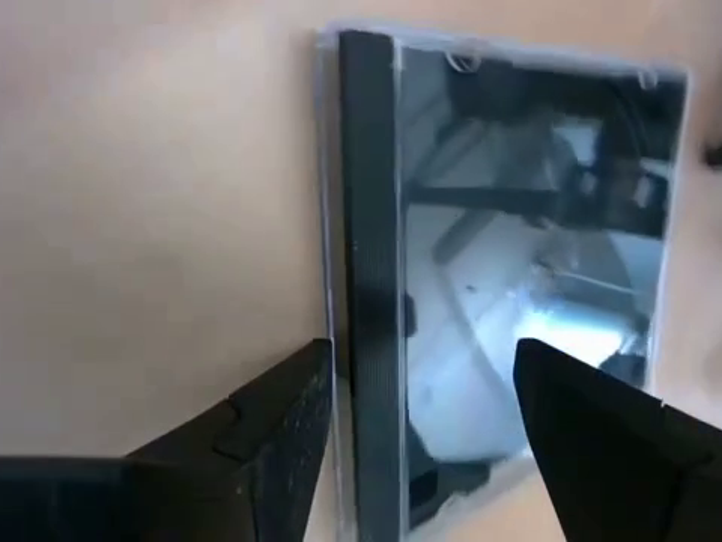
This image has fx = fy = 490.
Query: Which one is closer up, the spot at pixel 313,125 or the spot at pixel 57,172?
Result: spot at pixel 57,172
Query: Between the spot at pixel 57,172 and the spot at pixel 291,80, how far is it in centimeters?
Result: 4.0
Query: From this vantage point, how far off is the spot at pixel 291,80 in centimeters?
Result: 8.6
